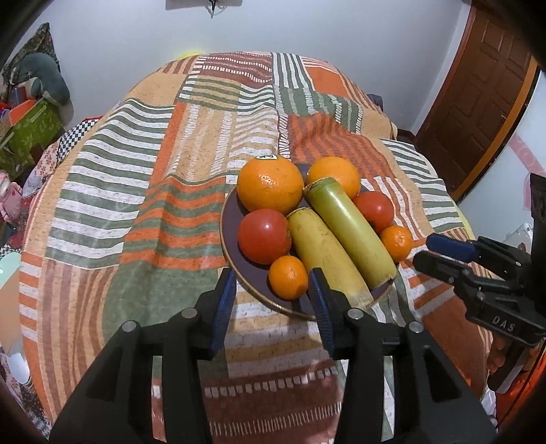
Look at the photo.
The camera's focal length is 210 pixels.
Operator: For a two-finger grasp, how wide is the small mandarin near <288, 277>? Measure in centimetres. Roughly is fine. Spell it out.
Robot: Three centimetres.
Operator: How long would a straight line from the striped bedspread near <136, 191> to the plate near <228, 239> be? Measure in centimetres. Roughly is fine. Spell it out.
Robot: Fourteen centimetres.
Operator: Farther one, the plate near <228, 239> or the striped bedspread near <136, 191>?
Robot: The striped bedspread.
